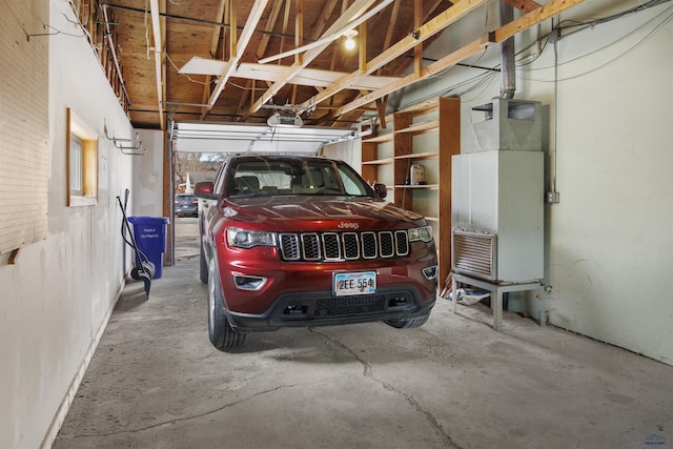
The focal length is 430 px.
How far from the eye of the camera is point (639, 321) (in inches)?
127

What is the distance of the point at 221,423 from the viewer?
216 centimetres

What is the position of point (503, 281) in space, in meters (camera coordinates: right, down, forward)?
(1.49, 0.51, 3.81)

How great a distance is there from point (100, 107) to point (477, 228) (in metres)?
3.56

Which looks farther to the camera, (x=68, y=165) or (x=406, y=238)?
(x=406, y=238)

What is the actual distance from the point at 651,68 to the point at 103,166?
14.6 feet

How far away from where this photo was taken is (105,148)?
3.90 meters

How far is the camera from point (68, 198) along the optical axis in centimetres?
238

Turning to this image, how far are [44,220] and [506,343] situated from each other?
322cm

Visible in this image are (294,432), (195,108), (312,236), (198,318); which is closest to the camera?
(294,432)

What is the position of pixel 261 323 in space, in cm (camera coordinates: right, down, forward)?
(-46, 61, 262)

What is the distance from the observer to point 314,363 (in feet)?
9.73

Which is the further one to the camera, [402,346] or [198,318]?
[198,318]

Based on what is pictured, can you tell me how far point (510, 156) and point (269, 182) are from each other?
7.11 ft

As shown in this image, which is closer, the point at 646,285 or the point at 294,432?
the point at 294,432

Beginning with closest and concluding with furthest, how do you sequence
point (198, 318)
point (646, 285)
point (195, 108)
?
1. point (646, 285)
2. point (198, 318)
3. point (195, 108)

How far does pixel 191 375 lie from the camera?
274 cm

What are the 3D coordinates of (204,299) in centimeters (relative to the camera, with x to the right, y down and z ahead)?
(-148, 84, 480)

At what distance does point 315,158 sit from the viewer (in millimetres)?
3975

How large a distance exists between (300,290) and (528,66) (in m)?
3.34

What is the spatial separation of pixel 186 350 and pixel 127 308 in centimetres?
153

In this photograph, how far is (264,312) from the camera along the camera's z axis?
8.52 ft

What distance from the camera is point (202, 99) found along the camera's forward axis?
728 cm
